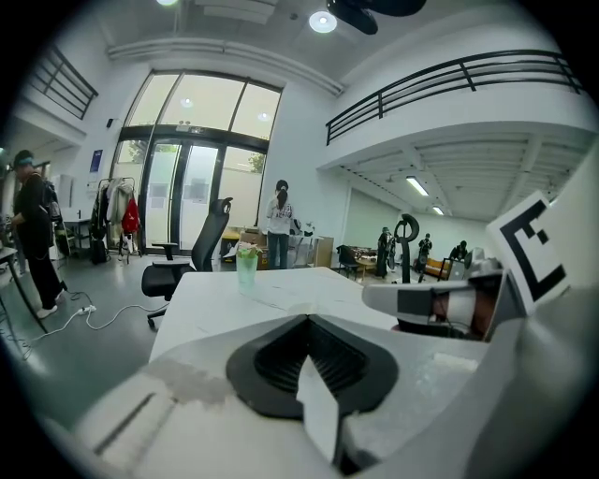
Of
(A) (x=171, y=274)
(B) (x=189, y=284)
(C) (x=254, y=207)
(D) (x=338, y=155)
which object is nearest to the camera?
(B) (x=189, y=284)

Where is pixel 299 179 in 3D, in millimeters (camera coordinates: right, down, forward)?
(-74, -1426, 3028)

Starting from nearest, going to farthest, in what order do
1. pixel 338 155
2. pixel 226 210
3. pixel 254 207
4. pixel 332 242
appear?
1. pixel 226 210
2. pixel 338 155
3. pixel 254 207
4. pixel 332 242

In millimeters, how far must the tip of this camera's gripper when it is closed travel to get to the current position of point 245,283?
427

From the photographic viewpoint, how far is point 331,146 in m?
2.642

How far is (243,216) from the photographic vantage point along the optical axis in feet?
9.743

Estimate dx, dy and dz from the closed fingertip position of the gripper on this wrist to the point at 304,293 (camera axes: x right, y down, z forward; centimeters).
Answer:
(0.1, 14.1, 40.7)

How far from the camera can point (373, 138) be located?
1771mm

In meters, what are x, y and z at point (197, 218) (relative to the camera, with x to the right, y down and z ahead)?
(-2.210, -0.500, 2.549)

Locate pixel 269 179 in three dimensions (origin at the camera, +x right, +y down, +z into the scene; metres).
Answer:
(-0.695, -1.322, 2.770)

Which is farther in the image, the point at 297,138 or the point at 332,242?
the point at 332,242

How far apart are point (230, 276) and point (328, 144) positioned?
3588mm

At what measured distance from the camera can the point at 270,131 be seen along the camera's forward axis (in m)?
2.763

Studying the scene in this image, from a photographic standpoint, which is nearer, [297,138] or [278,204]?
[278,204]

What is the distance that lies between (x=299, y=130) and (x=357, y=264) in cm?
356.4

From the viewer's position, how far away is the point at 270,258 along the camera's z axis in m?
2.292

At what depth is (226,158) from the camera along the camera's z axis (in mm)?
2554

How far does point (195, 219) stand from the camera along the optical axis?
99.76 inches

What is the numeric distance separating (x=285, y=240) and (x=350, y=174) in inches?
109.75

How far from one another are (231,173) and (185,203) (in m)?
1.154

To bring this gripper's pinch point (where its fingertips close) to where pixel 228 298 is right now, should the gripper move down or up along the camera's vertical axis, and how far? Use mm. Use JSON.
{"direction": "down", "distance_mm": 120}

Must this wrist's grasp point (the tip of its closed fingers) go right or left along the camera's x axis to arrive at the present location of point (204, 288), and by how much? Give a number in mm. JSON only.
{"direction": "left", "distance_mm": 331}

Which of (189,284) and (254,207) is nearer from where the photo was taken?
(189,284)

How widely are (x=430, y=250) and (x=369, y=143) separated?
187.32 inches

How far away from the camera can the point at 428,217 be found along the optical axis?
426.0 centimetres

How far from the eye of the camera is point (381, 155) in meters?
2.311

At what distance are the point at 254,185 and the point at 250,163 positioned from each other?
20.43 inches
